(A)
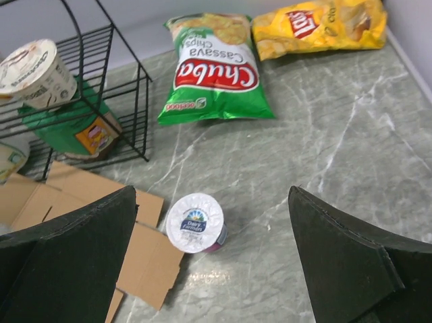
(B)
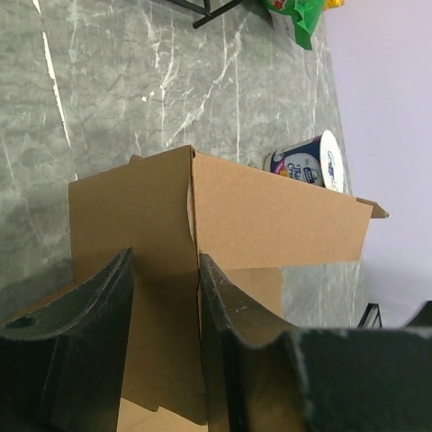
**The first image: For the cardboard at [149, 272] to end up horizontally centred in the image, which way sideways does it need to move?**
Right

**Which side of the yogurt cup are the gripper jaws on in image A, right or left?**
Right

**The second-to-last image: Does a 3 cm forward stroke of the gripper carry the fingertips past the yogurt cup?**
No

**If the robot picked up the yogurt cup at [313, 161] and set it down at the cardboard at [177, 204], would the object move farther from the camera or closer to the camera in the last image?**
Closer

